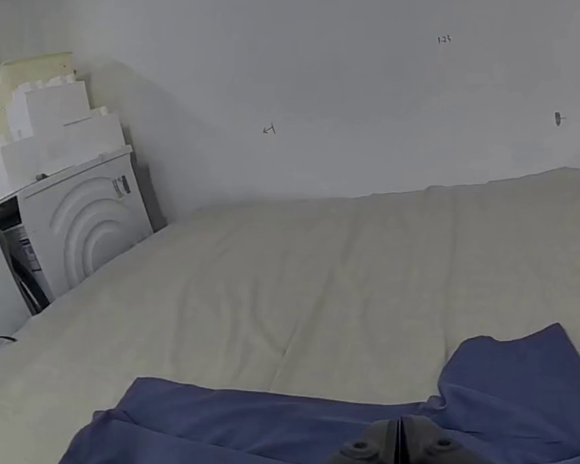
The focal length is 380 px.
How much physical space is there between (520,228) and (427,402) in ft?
1.629

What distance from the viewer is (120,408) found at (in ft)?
1.662

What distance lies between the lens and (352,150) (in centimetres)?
127.1

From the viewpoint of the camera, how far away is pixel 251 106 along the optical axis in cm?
136.4

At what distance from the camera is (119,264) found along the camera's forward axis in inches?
45.08

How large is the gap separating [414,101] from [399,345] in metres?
0.906

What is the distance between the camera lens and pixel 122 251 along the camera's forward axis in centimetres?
143.9

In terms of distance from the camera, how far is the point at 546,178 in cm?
92.2

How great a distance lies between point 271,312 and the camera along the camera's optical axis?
641 mm

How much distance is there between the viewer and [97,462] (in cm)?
41.3

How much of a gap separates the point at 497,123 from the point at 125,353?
1.170 metres

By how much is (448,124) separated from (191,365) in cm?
101.2

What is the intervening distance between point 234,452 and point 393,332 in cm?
26.5

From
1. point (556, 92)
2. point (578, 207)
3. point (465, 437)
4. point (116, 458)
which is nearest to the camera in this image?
point (465, 437)

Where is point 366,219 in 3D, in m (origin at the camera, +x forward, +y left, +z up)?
(0.956, -0.194, 0.031)

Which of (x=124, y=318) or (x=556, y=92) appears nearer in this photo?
(x=124, y=318)

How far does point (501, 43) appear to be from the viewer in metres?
0.952

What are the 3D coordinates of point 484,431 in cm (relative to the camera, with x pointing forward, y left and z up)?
(29.1, -17.2, -19.0)

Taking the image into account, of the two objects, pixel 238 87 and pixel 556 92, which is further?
pixel 238 87

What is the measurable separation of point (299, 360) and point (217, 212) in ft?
3.251

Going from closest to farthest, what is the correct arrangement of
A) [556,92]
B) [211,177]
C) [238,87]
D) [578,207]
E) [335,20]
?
1. [578,207]
2. [556,92]
3. [335,20]
4. [238,87]
5. [211,177]

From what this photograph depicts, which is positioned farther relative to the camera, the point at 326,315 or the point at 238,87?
the point at 238,87

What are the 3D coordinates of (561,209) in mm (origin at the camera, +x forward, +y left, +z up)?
(700, -600, 61)
